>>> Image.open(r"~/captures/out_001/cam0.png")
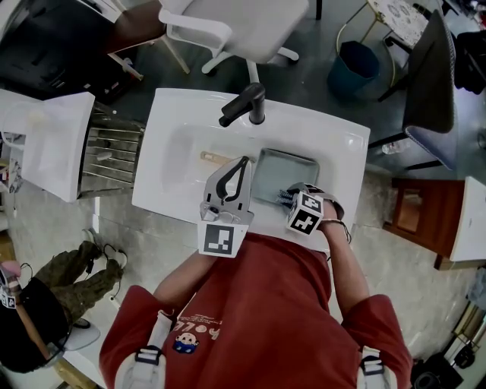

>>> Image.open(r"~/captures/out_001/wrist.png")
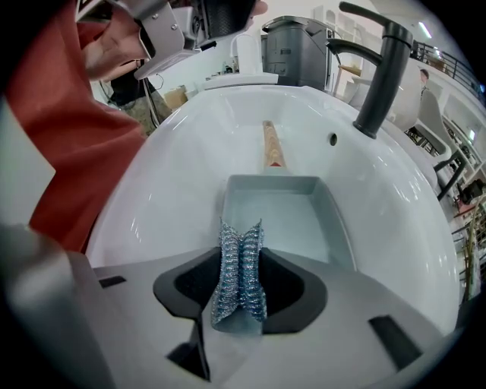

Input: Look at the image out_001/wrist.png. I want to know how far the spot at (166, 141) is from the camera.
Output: That's 13.1 cm.
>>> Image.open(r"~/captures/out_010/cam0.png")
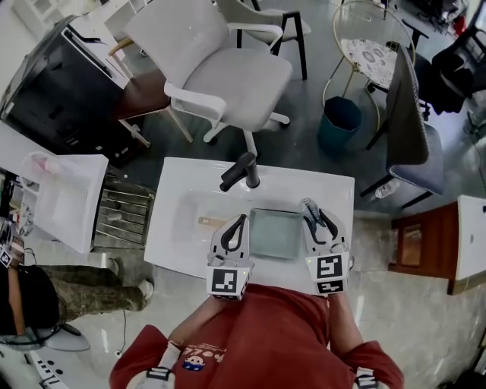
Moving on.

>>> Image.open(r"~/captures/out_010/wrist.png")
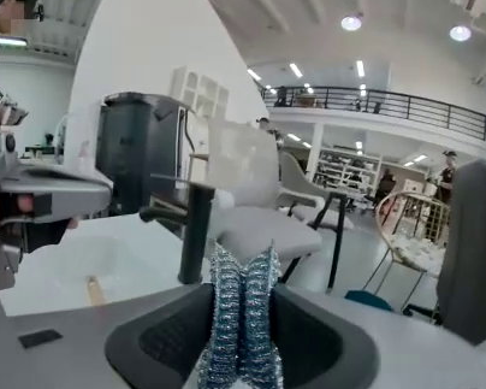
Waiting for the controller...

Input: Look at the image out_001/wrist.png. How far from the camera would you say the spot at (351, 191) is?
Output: The camera is 12.6 cm from the spot at (351, 191).
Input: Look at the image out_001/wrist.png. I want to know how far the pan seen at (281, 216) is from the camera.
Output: About 17.8 cm.
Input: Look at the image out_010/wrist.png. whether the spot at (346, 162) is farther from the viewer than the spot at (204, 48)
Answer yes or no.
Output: Yes.
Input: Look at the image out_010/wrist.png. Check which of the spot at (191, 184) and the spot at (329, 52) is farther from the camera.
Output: I'd go with the spot at (329, 52).
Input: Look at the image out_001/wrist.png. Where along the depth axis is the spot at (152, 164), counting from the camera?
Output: Close to 10.8 cm.
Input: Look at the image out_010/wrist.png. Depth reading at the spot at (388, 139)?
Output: About 403.5 cm.
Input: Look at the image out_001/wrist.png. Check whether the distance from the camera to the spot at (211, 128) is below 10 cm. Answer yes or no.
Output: No.
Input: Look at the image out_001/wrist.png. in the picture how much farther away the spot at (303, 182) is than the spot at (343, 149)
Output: 5.8 cm.
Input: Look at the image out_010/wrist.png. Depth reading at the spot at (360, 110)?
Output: The camera is 428.1 cm from the spot at (360, 110).
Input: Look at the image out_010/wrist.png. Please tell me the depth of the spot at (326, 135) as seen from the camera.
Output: 537.9 cm or so.
